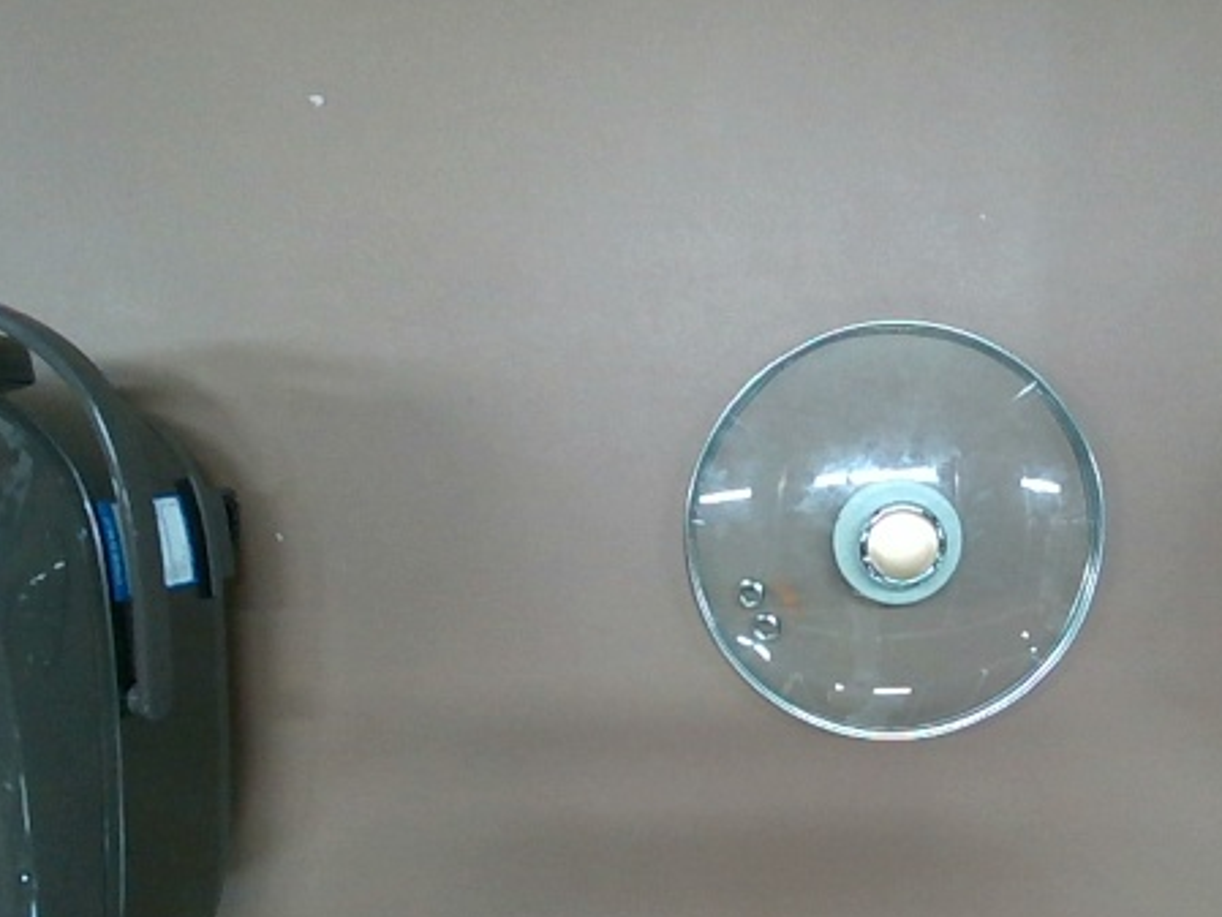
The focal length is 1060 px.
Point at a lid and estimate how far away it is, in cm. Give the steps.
Pixel: (891, 518)
Endpoints: (894, 322), (894, 738)
Size in the image = 738 − 322 = 416 px
Real size ≈ 23.8 cm
Distance = focal length × real size / size in the image = 1060 × 23.8 / 416 = 60.6 cm
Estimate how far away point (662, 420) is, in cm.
59.7
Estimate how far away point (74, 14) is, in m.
0.57
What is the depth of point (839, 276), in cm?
58.7
